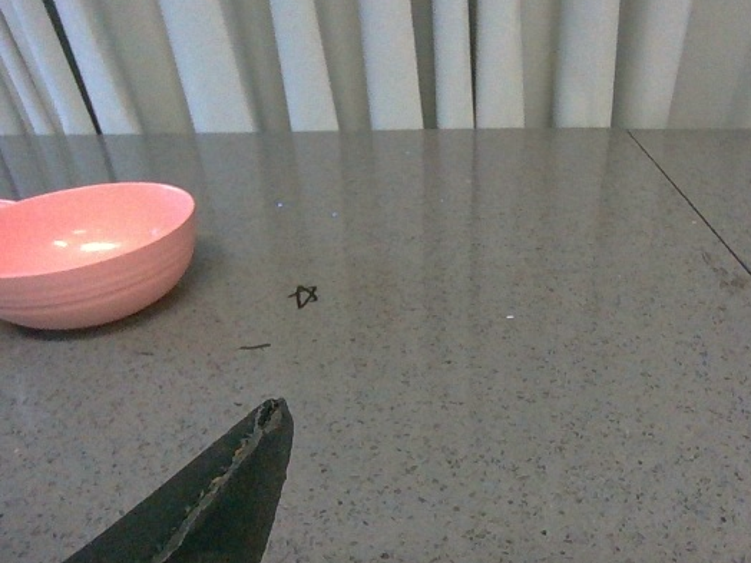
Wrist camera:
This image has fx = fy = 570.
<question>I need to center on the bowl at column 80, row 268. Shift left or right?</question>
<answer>left</answer>
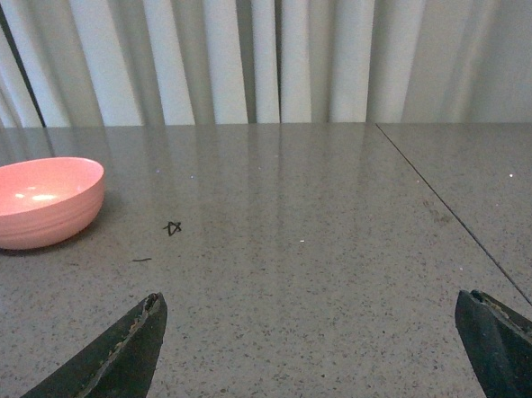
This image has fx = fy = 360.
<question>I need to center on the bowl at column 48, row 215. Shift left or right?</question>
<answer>left</answer>
